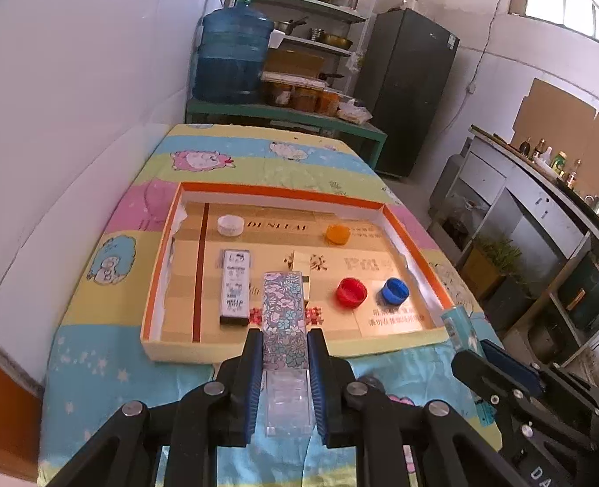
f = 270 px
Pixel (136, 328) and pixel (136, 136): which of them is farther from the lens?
Pixel (136, 136).
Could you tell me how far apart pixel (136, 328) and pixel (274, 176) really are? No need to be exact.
34 cm.
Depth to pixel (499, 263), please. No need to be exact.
109 cm.
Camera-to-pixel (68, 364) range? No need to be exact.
14 cm.
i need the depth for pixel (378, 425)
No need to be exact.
6 cm.
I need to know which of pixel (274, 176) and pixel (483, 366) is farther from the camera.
Pixel (274, 176).
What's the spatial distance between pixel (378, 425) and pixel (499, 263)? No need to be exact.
144 cm.
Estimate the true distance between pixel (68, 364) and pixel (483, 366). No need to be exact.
29 cm.
